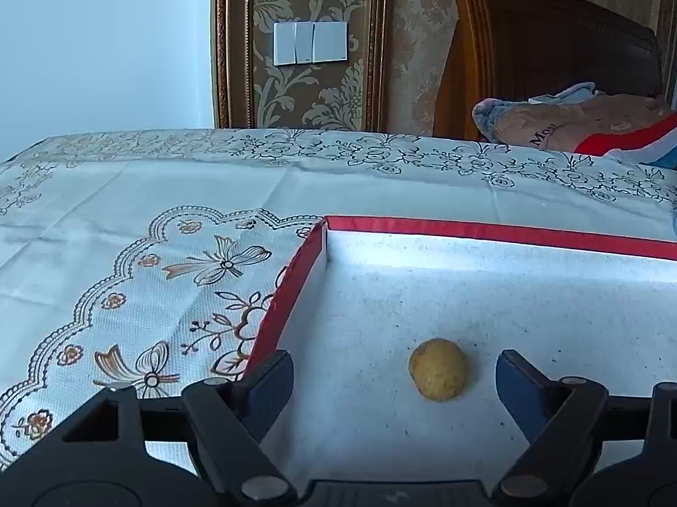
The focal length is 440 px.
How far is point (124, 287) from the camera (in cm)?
26.1
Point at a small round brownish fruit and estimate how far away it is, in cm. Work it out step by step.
Position in the image: (437, 364)
Edges: (425, 341), (453, 396)
Size in pixels = √((453 - 425)² + (396 - 341)²) = 62 px
Actual size ≈ 3.0 cm
Depth = focal length × actual size / size in pixels = 440 × 3.0 / 62 = 21.3 cm
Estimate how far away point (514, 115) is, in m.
1.050
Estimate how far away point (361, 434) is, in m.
0.186
